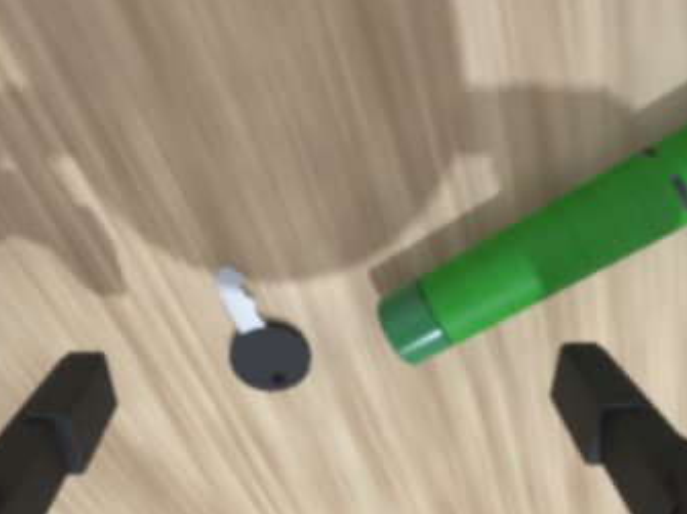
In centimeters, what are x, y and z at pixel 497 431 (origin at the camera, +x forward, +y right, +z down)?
(16.2, 4.6, 5.2)

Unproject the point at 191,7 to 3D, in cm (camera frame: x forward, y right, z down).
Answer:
(10.7, -2.9, -4.8)

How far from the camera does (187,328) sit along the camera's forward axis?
0.470 feet

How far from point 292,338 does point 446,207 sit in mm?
51

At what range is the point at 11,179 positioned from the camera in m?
0.123

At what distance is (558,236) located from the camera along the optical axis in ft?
0.375

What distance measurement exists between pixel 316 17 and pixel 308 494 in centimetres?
14.1

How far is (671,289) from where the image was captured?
5.48 inches

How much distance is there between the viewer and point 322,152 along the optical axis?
121 mm

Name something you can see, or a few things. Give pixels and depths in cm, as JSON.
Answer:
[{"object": "marker", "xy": [626, 207], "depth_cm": 11.0}, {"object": "key", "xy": [261, 338], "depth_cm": 14.1}]

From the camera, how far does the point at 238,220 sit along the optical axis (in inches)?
5.07

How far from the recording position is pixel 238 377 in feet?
0.483

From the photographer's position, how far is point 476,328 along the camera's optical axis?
123 mm
